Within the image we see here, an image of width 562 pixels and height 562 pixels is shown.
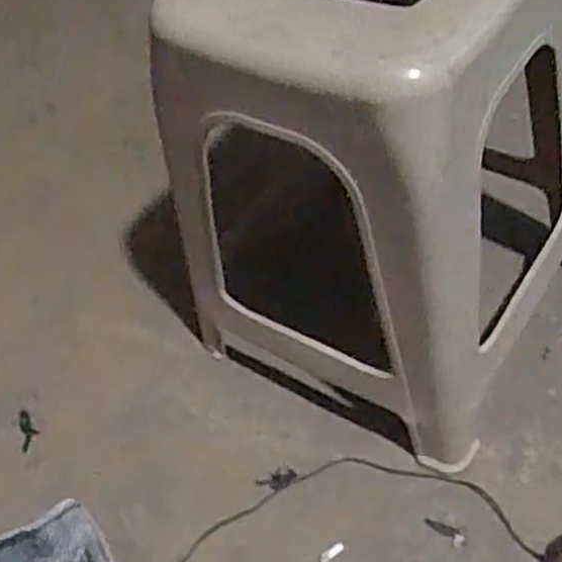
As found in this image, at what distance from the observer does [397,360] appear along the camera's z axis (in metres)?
0.749

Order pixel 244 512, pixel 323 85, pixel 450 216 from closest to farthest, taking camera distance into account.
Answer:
pixel 323 85
pixel 450 216
pixel 244 512

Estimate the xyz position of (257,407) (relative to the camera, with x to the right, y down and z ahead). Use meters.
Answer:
(-0.027, 0.147, 0.925)

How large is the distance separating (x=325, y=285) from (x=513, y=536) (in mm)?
314

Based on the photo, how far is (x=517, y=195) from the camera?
95.4 centimetres

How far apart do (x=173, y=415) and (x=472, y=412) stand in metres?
0.345

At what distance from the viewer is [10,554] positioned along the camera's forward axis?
254 millimetres

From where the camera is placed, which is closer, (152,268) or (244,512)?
(244,512)

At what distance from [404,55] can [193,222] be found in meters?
0.310

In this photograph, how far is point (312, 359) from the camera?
822 mm

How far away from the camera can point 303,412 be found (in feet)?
2.991

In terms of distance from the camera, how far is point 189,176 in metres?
0.747

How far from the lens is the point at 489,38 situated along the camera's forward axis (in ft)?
2.109

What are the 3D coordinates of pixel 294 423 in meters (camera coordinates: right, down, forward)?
(0.016, 0.161, 0.906)

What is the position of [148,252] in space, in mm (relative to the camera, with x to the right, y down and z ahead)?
(-181, -40, 1100)

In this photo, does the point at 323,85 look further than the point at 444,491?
No

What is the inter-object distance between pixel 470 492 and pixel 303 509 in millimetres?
176

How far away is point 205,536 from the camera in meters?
0.843

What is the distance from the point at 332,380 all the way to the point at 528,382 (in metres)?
0.234

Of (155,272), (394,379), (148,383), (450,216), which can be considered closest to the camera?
(450,216)

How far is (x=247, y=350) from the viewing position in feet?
3.004

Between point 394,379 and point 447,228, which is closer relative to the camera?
point 447,228

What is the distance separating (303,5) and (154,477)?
53.0 centimetres
